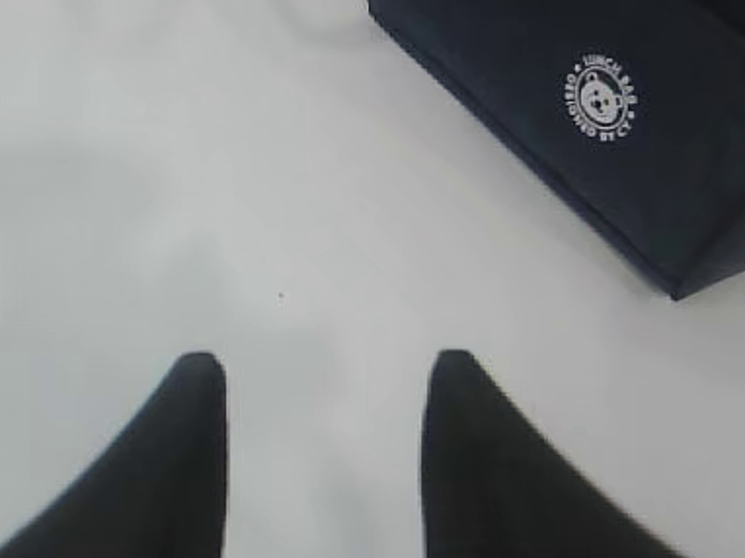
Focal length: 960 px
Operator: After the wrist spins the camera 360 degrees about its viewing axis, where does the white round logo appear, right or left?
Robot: right
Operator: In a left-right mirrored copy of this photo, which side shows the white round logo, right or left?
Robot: left
